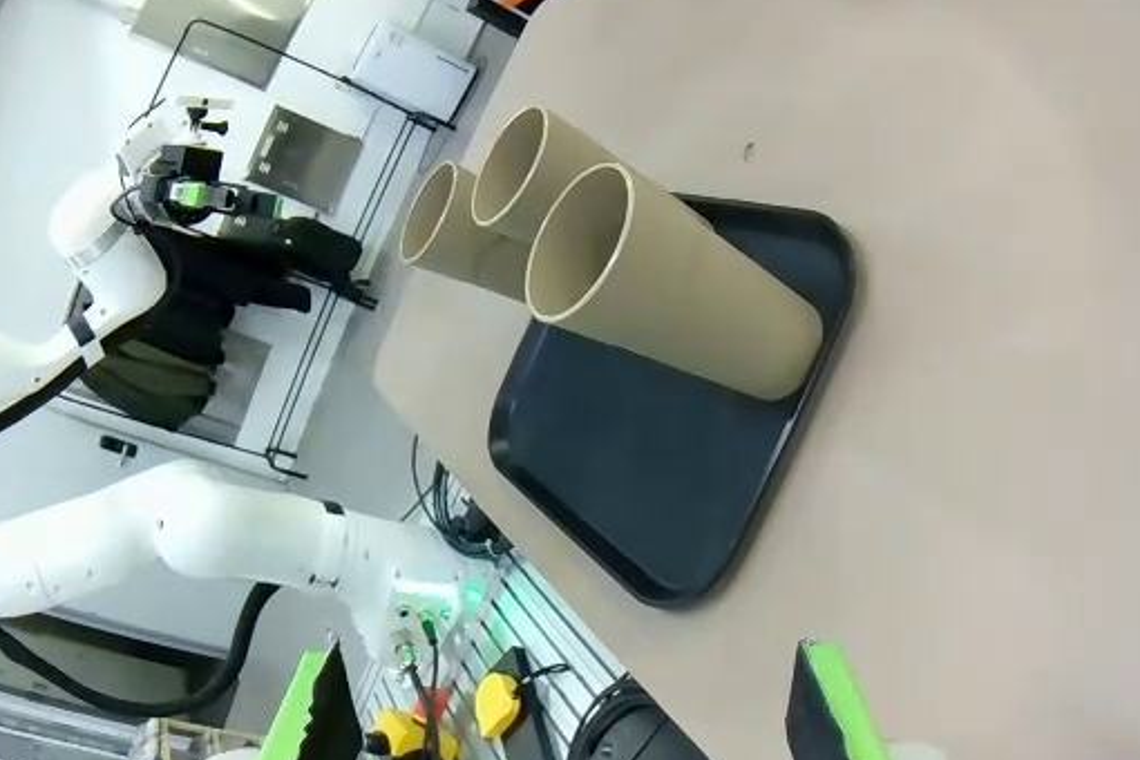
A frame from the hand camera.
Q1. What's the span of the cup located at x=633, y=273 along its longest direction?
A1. I'd guess 168 millimeters.

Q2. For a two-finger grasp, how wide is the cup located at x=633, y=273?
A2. That'd be about 76 millimeters.

